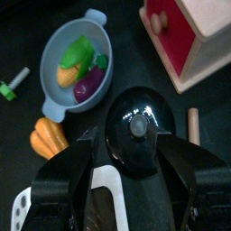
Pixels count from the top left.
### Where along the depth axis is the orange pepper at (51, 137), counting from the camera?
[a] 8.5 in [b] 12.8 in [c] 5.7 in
a

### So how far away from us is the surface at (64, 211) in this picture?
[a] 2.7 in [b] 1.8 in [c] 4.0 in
a

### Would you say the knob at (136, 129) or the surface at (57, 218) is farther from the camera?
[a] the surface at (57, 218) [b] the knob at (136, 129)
b

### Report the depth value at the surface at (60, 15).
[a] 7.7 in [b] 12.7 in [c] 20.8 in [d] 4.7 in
b

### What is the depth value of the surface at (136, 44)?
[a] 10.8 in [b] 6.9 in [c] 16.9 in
a

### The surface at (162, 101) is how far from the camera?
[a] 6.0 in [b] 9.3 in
b

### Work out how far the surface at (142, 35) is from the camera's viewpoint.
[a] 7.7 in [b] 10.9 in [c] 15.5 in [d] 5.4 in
b

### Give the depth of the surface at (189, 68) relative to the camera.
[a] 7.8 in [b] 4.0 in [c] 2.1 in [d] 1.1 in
a

